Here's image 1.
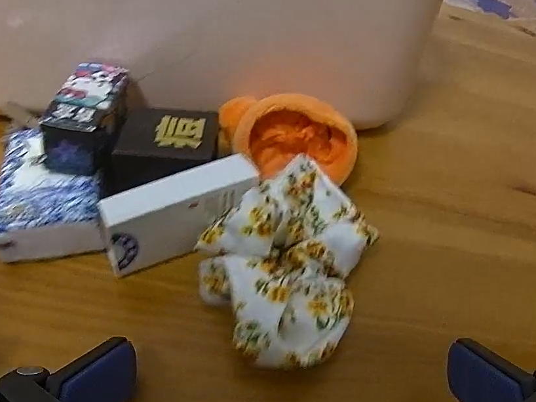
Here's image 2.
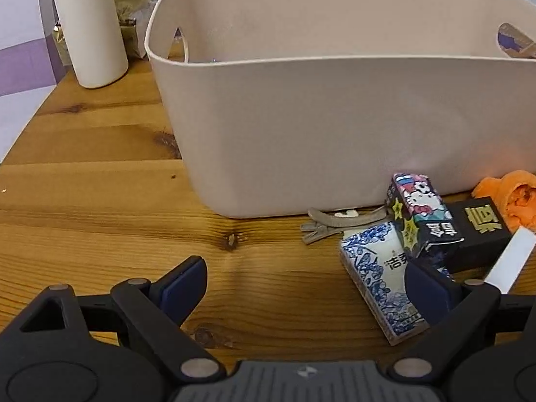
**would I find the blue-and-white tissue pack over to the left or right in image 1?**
left

